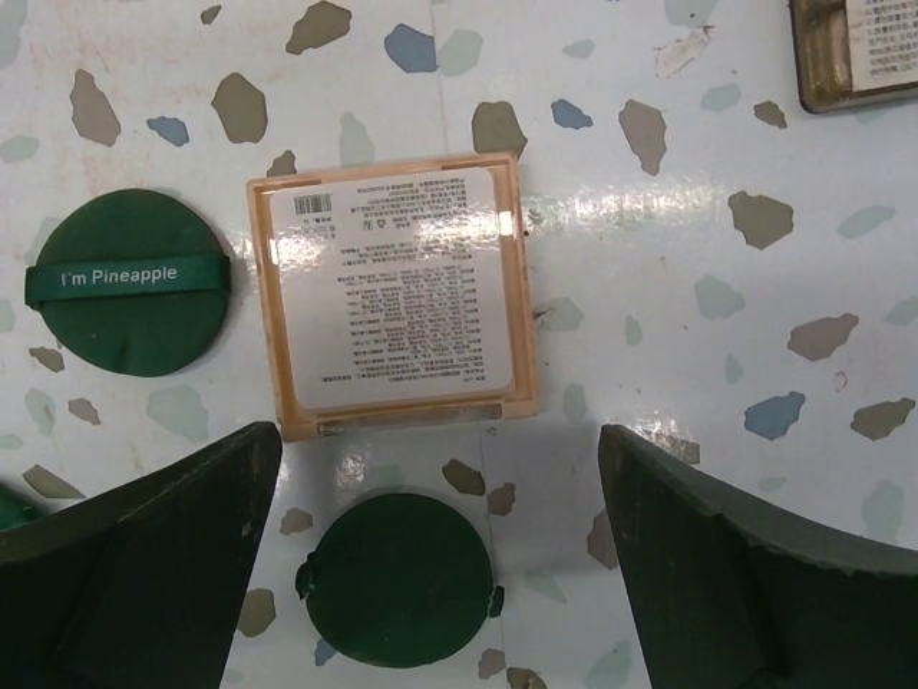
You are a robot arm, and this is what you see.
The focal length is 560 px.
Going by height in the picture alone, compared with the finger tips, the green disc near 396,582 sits lower.
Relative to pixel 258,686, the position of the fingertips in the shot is higher.
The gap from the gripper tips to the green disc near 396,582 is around 4.5 cm.
